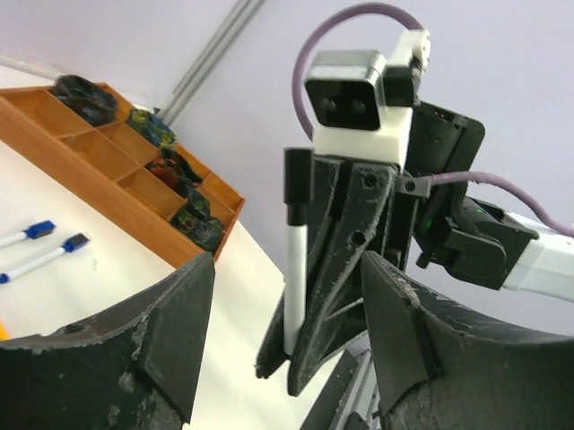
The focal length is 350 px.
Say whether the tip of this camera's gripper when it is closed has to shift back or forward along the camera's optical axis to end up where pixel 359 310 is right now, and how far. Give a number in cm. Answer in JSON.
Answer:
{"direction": "forward", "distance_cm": 5.9}

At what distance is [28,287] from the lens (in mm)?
331

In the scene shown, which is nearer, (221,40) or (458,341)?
(458,341)

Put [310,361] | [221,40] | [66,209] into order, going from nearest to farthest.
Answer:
[310,361] → [66,209] → [221,40]

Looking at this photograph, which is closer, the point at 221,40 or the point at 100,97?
the point at 100,97

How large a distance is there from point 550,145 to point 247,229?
61.7 cm

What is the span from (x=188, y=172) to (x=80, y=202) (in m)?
0.178

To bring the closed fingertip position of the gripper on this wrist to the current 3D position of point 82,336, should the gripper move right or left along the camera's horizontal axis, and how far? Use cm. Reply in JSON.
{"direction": "left", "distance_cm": 3.8}

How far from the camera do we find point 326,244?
189 mm

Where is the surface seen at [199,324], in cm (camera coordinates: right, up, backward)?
(-3.2, -3.8, -12.1)

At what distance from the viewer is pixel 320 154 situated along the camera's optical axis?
0.213 m

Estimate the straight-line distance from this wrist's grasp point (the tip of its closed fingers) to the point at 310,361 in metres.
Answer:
0.059

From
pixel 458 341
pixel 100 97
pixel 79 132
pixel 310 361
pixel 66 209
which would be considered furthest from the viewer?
pixel 100 97

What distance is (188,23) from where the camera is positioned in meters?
0.726

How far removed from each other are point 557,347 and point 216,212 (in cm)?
61.3

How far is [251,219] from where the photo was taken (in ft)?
2.681

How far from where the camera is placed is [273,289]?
0.653 meters

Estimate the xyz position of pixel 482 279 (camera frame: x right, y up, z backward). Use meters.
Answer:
(0.149, -0.051, -0.272)

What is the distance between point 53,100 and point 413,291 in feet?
1.876

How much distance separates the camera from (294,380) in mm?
163

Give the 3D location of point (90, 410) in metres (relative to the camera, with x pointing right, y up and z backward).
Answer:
(-0.035, -0.034, -0.060)

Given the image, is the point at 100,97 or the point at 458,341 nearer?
the point at 458,341

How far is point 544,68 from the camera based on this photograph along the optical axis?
59.9cm

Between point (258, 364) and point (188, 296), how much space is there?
0.235ft

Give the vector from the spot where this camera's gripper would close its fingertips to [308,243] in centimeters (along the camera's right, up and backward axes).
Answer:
(1.1, 0.3, -4.2)

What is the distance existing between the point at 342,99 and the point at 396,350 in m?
0.137

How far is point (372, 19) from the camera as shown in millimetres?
693
